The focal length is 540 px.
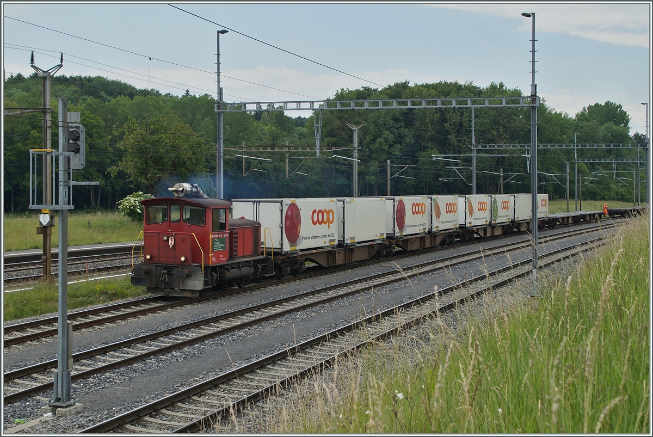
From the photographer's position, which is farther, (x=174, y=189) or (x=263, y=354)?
(x=174, y=189)

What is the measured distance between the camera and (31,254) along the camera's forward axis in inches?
967

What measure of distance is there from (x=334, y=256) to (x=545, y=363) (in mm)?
18339

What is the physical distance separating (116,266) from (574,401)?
67.4 ft

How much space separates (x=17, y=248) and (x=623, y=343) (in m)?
29.1

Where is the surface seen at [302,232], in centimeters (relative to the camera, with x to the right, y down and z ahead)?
(-89, 50, 1984)

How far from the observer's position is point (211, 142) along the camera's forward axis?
242 feet

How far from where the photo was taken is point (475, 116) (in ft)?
259

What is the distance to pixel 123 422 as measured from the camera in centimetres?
750

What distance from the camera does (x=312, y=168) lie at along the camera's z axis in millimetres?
65000

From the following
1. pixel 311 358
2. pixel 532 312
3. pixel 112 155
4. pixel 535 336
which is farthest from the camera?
pixel 112 155

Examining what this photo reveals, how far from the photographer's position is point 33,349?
440 inches

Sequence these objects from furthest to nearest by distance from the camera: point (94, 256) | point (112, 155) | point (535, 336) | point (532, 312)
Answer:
1. point (112, 155)
2. point (94, 256)
3. point (532, 312)
4. point (535, 336)

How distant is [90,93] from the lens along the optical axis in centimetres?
7538

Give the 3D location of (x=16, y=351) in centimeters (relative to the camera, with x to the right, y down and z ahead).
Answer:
(-625, 267, 1093)

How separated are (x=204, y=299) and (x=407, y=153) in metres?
62.4

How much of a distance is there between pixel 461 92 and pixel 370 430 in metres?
75.6

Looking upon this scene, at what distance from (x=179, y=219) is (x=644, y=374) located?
14.0 m

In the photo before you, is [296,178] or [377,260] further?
[296,178]

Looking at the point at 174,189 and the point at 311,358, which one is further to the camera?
the point at 174,189

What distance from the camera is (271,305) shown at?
15.1 metres

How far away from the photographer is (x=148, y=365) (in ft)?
33.1

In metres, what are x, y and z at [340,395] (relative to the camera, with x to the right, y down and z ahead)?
(0.18, 2.24, 6.86)
